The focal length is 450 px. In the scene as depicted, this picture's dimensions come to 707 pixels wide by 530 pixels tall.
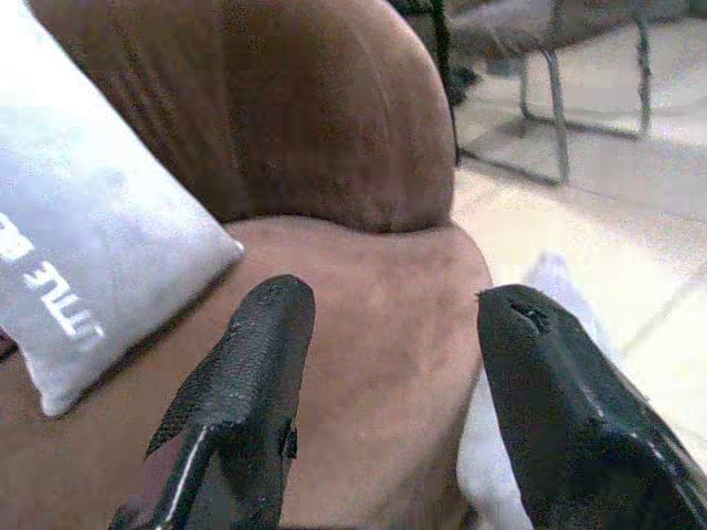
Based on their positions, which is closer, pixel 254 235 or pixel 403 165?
pixel 403 165

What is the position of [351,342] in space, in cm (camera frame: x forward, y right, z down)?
(43.8, -0.4, 7.6)

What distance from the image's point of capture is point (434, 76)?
0.512 metres

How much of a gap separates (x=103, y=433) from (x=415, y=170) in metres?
0.422

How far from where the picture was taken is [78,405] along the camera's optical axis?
44.4 cm

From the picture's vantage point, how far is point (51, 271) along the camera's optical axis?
40.1cm

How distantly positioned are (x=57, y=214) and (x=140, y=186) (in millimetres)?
89

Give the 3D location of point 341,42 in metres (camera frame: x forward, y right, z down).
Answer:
(0.523, -0.016, -0.259)

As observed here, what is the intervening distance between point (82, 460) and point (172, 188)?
11.45 inches

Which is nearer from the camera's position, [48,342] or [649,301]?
[48,342]

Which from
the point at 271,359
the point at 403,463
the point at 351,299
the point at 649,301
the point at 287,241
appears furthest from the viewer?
the point at 649,301

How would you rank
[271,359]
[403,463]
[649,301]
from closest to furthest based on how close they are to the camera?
[271,359], [403,463], [649,301]

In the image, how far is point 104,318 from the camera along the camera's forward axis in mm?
429

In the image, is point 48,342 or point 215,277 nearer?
point 48,342

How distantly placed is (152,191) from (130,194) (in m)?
0.030

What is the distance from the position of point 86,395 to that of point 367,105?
1.401 feet

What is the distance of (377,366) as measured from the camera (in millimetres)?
412

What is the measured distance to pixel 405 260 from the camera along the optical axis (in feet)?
1.750

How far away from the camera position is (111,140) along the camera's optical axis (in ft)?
1.543

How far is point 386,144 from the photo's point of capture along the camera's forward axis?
52.6 cm

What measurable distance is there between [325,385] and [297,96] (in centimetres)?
36.3

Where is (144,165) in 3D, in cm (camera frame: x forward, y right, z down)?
(49.4, -23.2, -11.0)

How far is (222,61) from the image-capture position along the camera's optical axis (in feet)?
2.030
